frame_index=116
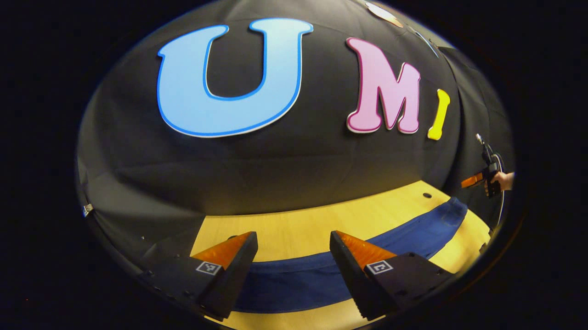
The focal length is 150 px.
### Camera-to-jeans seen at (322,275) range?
9.9in

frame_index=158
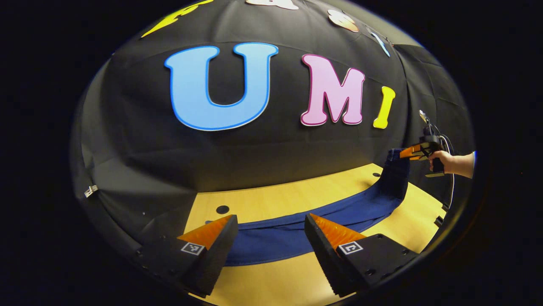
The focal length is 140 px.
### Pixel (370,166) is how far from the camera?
29.0in

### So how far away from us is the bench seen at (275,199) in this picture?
20.7in

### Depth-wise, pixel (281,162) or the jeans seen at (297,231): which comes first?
the jeans seen at (297,231)

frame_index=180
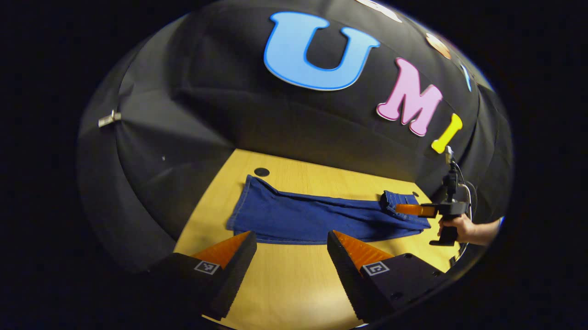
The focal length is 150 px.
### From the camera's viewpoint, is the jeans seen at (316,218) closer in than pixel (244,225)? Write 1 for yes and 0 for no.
0

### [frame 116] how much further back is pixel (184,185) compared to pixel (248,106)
2.7in

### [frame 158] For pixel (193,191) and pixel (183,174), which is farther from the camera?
pixel (193,191)

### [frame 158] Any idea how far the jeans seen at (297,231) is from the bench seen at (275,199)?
7.4in

